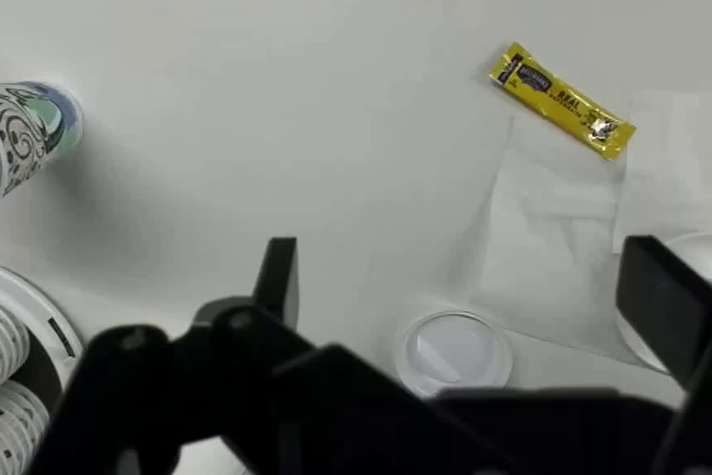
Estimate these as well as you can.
To separate the yellow packet at 563,101 from the white lid at 454,353 by inserting the gripper between them, on which side of the white lid at 454,353 does it enter in the image, left or right?

right

Suppose a robot labels objects in order along a horizontal pass, and the white lid at 454,353 gets an earlier label than the yellow packet at 563,101. Did it start at the left or right?

left

